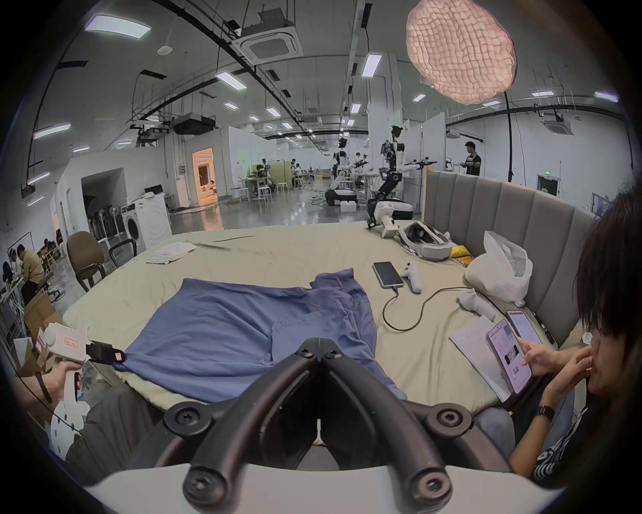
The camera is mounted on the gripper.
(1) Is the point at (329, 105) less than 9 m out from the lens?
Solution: Yes.
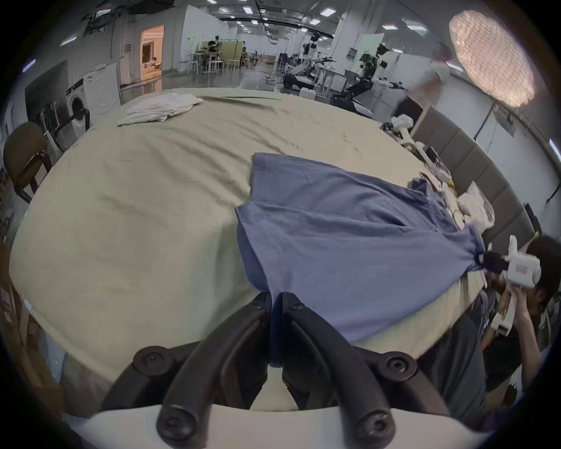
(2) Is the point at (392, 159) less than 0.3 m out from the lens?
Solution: No.
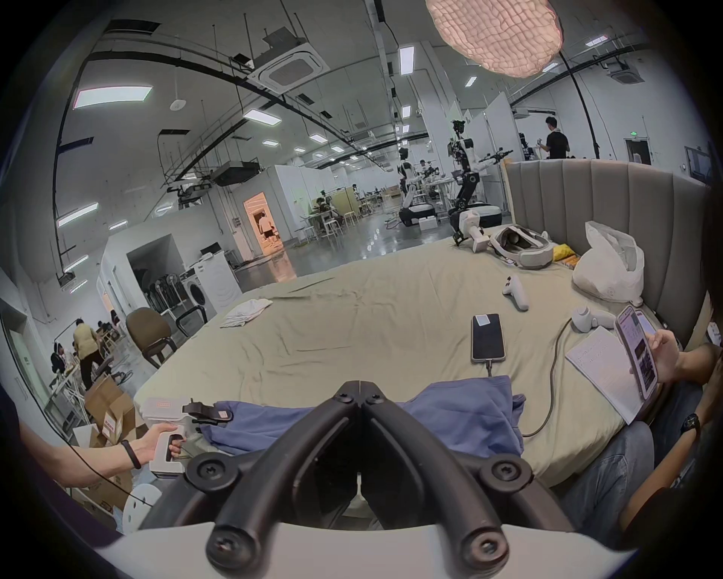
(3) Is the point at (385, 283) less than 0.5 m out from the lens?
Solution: No.
